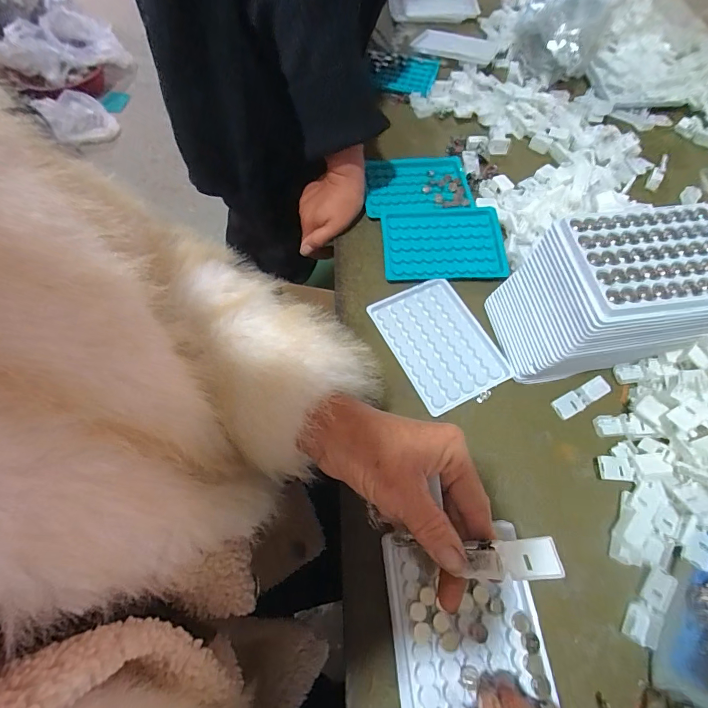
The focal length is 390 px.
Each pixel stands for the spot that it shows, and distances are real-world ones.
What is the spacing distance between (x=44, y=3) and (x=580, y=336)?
2.221 metres

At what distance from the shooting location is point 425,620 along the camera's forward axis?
0.257m

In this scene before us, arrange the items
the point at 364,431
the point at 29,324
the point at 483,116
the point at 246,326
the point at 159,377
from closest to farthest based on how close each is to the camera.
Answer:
the point at 29,324 < the point at 159,377 < the point at 364,431 < the point at 246,326 < the point at 483,116

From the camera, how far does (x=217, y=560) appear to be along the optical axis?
221 mm

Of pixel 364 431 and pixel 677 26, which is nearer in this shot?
pixel 364 431

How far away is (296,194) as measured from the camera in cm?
57.5

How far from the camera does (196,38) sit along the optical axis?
1.293 ft

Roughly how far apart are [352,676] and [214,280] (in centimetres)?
29.6

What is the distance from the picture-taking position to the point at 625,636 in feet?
0.923

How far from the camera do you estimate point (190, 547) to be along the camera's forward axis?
191mm

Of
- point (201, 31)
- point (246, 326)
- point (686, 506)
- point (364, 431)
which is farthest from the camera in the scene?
point (201, 31)

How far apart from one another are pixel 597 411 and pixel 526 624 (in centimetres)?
19.5

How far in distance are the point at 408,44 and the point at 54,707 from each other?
0.793m

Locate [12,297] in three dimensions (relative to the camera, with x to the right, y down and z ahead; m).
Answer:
(-0.118, -0.020, 0.133)

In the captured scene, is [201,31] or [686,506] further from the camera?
[201,31]

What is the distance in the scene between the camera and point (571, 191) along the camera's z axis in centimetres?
44.1

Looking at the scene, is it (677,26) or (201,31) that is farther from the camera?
(677,26)

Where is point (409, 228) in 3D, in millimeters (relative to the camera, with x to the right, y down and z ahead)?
(64, -144, 442)

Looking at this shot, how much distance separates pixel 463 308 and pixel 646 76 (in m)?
0.513

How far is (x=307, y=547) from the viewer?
1.370 feet

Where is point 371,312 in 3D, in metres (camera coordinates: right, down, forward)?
(0.018, -0.043, 0.393)

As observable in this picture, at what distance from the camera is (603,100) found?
56.8cm

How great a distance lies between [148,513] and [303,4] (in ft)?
1.345
